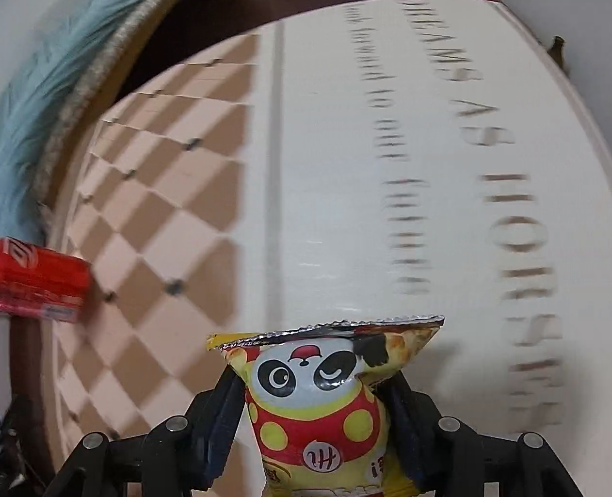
Prompt: When you look at this picture and think about how far things are from the camera, which would you say is nearer, the point at (118, 352) or the point at (540, 119)?
Response: the point at (540, 119)

Prompt: When you look at this picture and think about how far things are from the camera, which would you say is nearer, the point at (185, 464) or the point at (127, 138)?
Response: the point at (185, 464)

Prompt: When you look at this picture and think about how far things are from the camera, which would you say is nearer, the point at (481, 204) or the point at (162, 378)?
Response: the point at (481, 204)

Prompt: how far away is the point at (289, 213) from the camera in this shot
In centimeters, please.
Response: I'd say 17.4 centimetres.

